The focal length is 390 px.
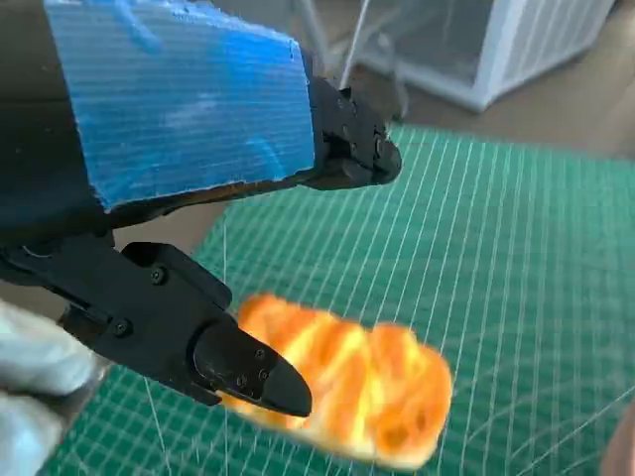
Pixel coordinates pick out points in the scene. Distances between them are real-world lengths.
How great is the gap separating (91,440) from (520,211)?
0.970 ft

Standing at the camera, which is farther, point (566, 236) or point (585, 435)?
point (566, 236)

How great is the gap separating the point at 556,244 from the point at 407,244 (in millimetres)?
94

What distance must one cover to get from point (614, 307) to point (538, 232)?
0.202 feet

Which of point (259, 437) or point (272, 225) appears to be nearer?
point (259, 437)

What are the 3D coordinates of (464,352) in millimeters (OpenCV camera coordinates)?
(81, 61, 212)

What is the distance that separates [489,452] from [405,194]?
172 millimetres

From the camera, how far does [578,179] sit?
280 mm

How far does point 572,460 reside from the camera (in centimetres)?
17.6

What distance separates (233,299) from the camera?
0.812 feet

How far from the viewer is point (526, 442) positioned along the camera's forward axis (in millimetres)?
182

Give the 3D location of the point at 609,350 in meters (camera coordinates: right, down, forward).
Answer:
(0.156, 0.059, 0.205)

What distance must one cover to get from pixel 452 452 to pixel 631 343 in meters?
0.115

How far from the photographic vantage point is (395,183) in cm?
29.7

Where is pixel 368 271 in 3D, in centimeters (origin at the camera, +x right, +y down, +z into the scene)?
(3.4, 2.0, 25.1)

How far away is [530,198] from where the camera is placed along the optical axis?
10.78 inches

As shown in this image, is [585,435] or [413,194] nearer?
[585,435]

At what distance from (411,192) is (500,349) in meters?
0.127

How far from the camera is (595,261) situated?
238 millimetres

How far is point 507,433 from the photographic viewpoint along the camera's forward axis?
18.5 cm

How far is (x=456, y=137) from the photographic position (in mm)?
322
